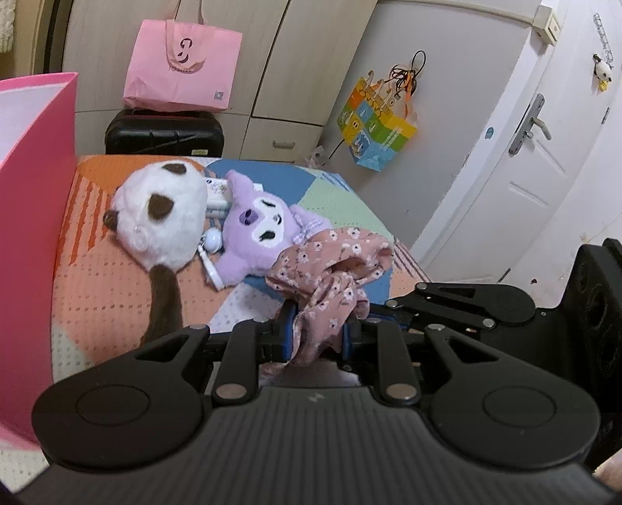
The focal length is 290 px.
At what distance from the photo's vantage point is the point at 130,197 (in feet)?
0.530

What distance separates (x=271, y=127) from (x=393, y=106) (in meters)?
0.487

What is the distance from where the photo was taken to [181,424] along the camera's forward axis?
0.044 m

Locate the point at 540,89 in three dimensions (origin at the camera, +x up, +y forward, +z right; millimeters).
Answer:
(435, 556, 650)

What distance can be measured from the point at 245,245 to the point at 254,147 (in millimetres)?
967

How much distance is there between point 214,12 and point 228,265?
34.14 inches

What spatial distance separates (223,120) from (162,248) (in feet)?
2.957

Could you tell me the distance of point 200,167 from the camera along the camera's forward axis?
319 millimetres

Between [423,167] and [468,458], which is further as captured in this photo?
[423,167]

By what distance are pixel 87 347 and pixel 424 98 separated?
3.015ft

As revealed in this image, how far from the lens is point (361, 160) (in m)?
0.845

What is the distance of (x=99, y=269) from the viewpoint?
0.554 feet

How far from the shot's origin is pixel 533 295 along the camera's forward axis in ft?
4.089

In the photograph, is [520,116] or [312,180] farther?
[520,116]

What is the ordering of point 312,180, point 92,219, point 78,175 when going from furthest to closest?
point 312,180
point 78,175
point 92,219

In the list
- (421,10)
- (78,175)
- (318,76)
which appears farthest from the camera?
(318,76)

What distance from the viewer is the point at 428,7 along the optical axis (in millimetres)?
684

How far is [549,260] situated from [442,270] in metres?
0.804

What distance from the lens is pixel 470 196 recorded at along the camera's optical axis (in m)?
0.763

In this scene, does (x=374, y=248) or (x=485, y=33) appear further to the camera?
(x=485, y=33)

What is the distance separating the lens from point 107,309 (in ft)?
0.497

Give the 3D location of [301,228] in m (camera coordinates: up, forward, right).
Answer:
(0.009, 0.237, -0.010)

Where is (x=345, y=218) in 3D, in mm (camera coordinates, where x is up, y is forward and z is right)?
(26, 348, 38)
